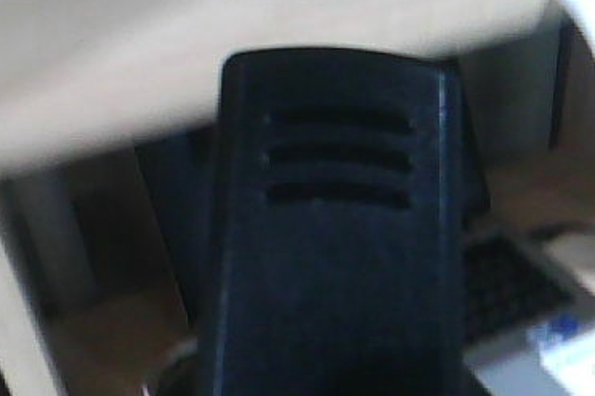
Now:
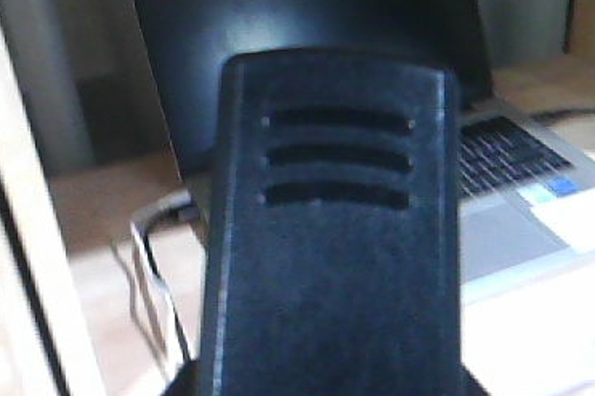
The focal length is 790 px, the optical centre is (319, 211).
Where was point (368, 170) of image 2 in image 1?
moved
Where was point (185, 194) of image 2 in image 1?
[193, 342]
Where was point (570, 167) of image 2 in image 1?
[569, 301]
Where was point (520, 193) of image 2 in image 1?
[524, 334]
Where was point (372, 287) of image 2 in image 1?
moved
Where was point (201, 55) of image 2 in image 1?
[204, 201]
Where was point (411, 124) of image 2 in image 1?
moved
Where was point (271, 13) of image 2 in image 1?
hidden
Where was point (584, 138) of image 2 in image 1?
[580, 257]
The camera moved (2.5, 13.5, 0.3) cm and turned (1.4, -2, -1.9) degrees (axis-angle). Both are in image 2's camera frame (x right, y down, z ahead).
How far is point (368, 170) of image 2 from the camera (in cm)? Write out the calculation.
Same point in image 1: it moved, so can't triangulate
Depth ≈ 9.7 cm
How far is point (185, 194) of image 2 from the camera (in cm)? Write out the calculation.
Same point in image 1: (193, 342)
Lens distortion: small
Without the rotation = (193, 342) rotated by (-1.4, 2, 1.9) degrees = (216, 357)
Disparity in y = 357 − 194 = 163 px
Pixels from centre = 357 − 211 = 146 px
Depth = (focal length × move down − pixels from centre × move ahead) ÷ disparity = (790 × 13.5 − 146 × 0.3) ÷ 163 = (10665 − 43.8) ÷ 163 = 10621.2 ÷ 163 = 65.2 cm
